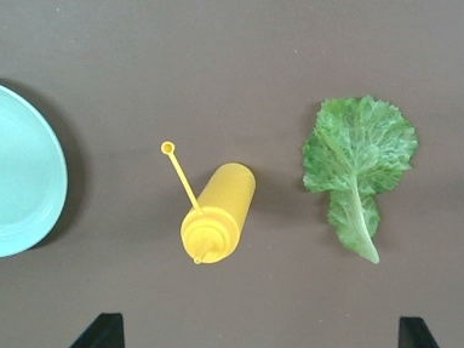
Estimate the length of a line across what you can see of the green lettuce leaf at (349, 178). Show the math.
True size ≈ 13.9 cm
Edge pixels: (333, 225), (376, 100)
Apparent size = √((376 - 333)² + (225 - 100)²) = 132 px
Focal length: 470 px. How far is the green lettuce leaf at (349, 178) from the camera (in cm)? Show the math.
Depth = focal length × true size / apparent size = 470 × 13.9 / 132 = 49.5 cm
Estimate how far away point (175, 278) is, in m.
0.543
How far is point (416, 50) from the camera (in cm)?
47.4
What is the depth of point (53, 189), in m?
0.506
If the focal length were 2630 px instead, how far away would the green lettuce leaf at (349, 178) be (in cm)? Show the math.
Depth = focal length × true size / apparent size = 2630 × 13.9 / 132 = 276.9 cm
